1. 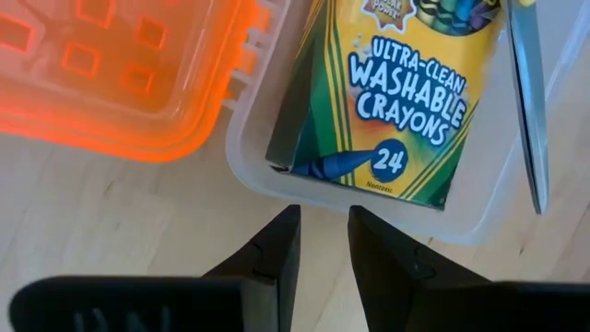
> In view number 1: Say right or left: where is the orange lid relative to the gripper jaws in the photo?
left
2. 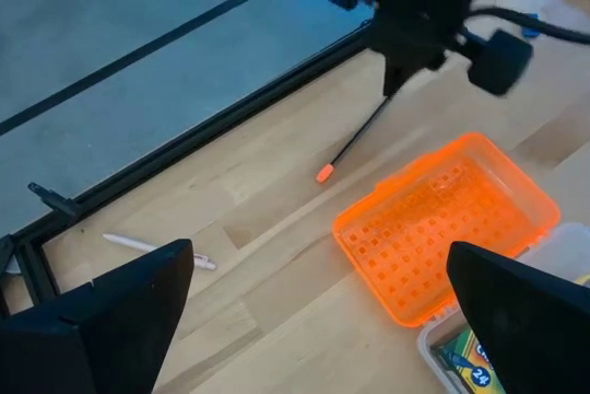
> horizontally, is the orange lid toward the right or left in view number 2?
right
